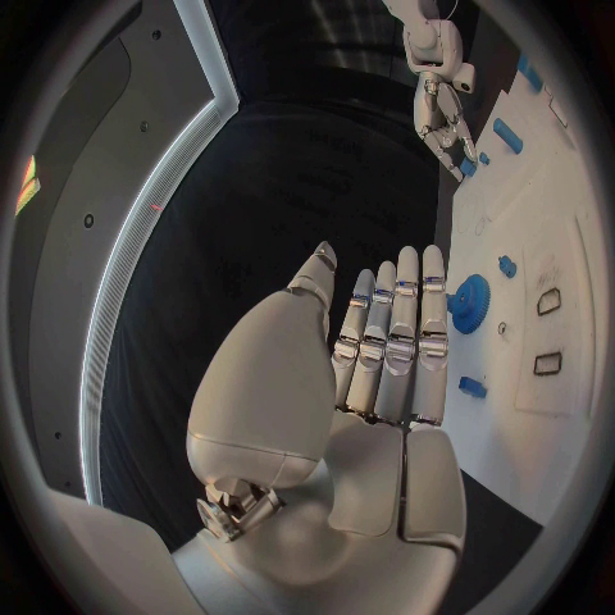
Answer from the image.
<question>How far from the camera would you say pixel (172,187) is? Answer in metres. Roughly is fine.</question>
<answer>0.90 metres</answer>
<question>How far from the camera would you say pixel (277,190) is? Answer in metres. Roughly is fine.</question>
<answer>0.79 metres</answer>
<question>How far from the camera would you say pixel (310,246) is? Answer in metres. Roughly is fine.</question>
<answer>0.70 metres</answer>
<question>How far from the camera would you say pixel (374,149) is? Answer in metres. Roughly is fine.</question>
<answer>0.82 metres</answer>
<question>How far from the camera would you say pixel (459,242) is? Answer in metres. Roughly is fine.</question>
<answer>0.20 metres</answer>
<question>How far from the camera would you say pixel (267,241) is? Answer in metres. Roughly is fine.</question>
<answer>0.72 metres</answer>
